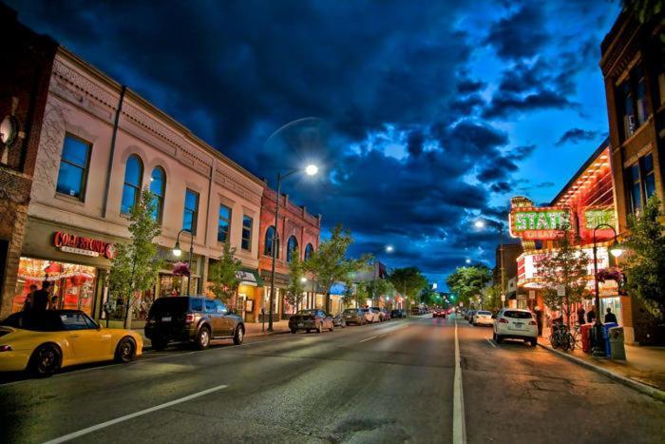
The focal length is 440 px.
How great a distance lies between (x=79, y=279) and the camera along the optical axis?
18406 mm

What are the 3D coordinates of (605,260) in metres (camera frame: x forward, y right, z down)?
(24.30, 15.06, 2.10)

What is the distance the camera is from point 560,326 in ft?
61.4

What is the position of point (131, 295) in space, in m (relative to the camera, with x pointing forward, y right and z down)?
(17.09, -7.80, 2.84)

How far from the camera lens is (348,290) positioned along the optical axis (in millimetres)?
45781

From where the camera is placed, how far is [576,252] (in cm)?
2366

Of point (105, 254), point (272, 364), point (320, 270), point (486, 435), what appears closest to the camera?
point (486, 435)

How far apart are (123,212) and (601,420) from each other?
20.0m

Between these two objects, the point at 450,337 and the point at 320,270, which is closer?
the point at 450,337

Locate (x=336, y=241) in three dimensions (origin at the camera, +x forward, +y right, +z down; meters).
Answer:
(39.59, 0.38, 1.79)

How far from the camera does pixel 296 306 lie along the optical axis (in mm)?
34938

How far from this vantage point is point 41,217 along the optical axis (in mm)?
16562

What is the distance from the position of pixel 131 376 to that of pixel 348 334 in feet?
56.9

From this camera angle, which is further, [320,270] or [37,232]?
[320,270]

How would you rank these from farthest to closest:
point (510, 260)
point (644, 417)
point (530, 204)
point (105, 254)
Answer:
point (510, 260), point (530, 204), point (105, 254), point (644, 417)

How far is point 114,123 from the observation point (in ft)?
66.6

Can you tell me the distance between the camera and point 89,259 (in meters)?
18.7

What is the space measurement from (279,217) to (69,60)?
21.7 m

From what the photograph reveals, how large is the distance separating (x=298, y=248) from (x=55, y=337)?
32.4m

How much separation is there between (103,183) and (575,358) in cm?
2019

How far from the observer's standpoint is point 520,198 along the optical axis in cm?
3666

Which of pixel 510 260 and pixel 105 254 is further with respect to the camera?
pixel 510 260

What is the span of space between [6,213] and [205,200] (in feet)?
40.8
